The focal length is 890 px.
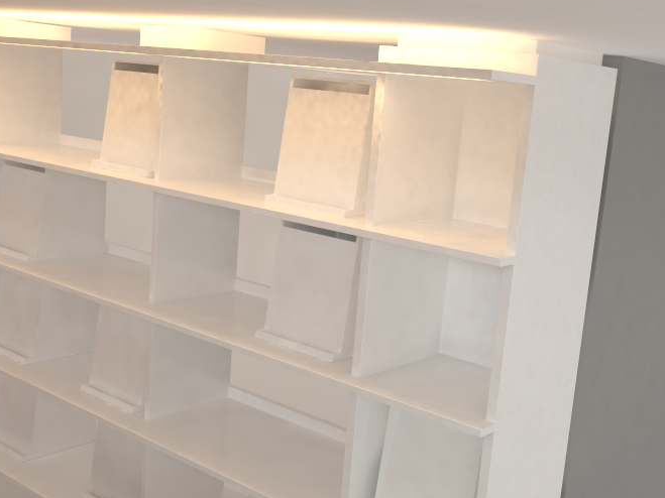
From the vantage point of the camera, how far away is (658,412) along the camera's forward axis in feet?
7.93

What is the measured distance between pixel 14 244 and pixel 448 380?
1.60 metres

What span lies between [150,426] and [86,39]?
2.74 m

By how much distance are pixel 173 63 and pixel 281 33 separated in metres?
0.29

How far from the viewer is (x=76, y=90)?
5.64m

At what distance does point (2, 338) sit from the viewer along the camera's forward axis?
9.81 ft

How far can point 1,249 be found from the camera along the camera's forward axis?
2.89m

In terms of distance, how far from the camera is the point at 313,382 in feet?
17.2

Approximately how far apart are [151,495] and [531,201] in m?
1.46

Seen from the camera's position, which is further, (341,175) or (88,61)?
(88,61)

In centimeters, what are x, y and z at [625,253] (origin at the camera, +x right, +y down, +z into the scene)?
(68, 1, 203)

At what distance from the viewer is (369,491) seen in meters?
2.02

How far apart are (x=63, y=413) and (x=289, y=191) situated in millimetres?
1384

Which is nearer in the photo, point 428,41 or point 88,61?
point 428,41

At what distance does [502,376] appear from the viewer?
1.69 m

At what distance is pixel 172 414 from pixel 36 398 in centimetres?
64

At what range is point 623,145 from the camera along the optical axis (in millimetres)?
1916

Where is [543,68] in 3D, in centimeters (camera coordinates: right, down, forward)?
(38, -33, 160)

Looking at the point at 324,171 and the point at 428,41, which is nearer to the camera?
the point at 428,41

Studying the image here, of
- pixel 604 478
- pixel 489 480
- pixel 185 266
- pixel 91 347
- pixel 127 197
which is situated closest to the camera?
pixel 489 480

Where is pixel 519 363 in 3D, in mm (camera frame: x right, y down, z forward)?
(365, 224, 1730)

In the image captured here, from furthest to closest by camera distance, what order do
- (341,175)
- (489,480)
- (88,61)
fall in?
(88,61) → (341,175) → (489,480)

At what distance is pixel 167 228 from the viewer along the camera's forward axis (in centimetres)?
240
